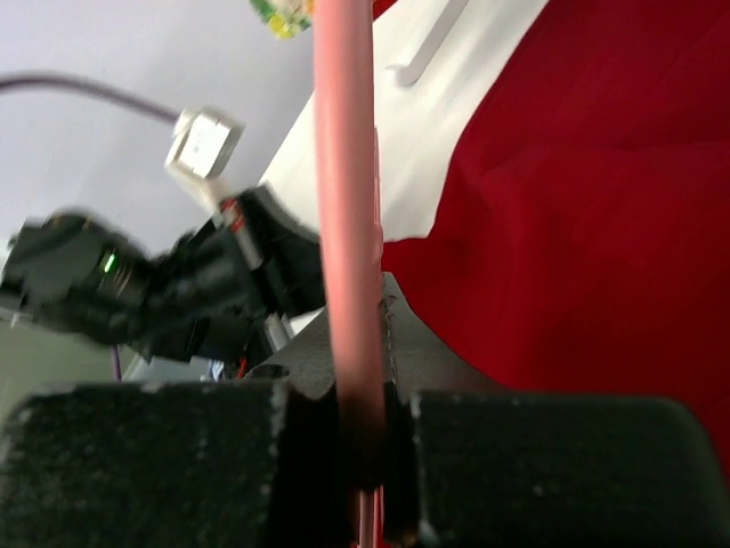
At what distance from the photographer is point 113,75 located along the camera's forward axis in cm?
62.3

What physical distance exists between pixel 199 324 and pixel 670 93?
49.3 centimetres

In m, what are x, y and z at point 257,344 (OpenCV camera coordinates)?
(-0.136, 0.082, 0.537)

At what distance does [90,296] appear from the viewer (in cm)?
28.0

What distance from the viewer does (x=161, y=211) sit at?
744 mm

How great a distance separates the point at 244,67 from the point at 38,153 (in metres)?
0.322

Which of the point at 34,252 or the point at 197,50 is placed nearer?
the point at 34,252

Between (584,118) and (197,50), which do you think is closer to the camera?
(584,118)

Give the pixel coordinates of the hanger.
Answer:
(345, 171)

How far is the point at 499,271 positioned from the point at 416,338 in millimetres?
224

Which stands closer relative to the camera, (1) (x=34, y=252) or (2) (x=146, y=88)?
(1) (x=34, y=252)

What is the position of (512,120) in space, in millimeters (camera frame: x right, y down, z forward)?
(112, -122, 348)

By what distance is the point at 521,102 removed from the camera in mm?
347

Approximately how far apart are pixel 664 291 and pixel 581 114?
0.142 meters

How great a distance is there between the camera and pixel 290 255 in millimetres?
343

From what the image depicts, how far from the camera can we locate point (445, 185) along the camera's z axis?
37.9 cm

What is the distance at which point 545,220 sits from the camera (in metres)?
0.284

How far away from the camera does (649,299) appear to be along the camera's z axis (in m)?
0.228
